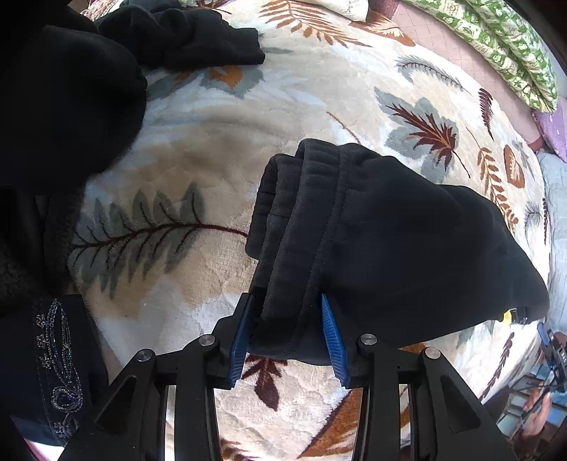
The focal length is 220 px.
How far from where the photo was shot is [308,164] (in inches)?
4.29

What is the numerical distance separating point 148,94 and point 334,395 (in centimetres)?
29.4

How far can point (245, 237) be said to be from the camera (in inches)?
5.38

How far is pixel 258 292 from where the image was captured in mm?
113

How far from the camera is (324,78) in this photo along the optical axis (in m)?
0.17

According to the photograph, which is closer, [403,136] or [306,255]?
[306,255]

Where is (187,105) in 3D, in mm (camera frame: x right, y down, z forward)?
(-80, -110, 136)

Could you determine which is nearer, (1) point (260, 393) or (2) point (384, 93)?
(1) point (260, 393)

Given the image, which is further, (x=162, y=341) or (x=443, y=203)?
(x=443, y=203)

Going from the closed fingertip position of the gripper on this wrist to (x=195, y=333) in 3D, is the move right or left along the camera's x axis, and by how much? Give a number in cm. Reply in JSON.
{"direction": "left", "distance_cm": 5.7}

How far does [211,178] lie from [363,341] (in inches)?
5.07

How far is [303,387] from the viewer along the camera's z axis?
0.13m

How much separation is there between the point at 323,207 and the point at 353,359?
0.07 metres

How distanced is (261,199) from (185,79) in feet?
0.47

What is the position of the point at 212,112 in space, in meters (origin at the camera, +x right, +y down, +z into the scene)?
(-0.058, -0.100, 0.139)

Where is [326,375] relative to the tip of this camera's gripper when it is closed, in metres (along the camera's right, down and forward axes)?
(0.027, 0.058, 0.002)

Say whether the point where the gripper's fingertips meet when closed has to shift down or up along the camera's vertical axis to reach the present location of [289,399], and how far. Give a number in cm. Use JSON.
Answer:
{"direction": "down", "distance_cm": 7.3}

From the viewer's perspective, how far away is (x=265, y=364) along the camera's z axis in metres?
0.12

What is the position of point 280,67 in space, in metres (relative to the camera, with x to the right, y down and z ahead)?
(-0.008, -0.168, 0.160)

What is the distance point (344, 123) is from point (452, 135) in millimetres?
181

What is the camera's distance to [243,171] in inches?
5.54

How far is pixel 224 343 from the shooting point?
7.5cm

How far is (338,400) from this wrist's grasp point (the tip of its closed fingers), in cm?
9.2

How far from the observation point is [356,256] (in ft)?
0.38

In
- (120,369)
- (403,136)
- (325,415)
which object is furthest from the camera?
(403,136)

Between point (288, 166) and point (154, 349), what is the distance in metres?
0.14

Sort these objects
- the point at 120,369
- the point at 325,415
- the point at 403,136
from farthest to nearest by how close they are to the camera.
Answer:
the point at 403,136 → the point at 325,415 → the point at 120,369
